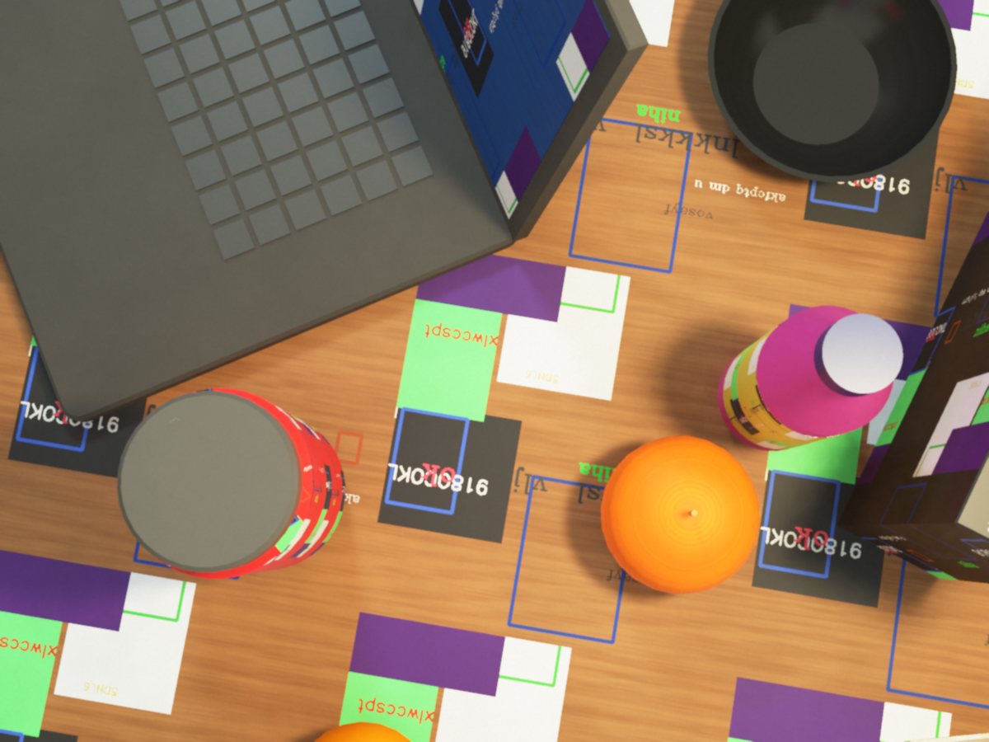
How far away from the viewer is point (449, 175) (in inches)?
24.88

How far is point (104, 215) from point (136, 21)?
3.96 inches

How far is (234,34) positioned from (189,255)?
11.5cm

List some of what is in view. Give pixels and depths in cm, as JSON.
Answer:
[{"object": "bottle", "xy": [810, 378], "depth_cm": 49.6}]

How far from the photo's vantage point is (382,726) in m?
0.58

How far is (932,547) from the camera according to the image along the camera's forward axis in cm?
53.8

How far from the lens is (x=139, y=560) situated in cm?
62.0

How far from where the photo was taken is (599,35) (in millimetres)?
434

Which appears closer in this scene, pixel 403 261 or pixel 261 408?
pixel 261 408

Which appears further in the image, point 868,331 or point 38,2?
point 38,2

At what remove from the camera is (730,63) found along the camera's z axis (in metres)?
0.64

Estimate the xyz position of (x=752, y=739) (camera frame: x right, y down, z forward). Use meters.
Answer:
(0.123, 0.176, 0.610)

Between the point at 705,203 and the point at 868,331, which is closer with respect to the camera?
the point at 868,331

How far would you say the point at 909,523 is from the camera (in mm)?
513

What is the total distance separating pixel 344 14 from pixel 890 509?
0.35 metres

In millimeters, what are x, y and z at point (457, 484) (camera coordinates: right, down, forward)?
(-18, 56, 625)

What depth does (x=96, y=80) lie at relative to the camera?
2.093 feet

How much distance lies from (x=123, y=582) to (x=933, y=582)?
393mm
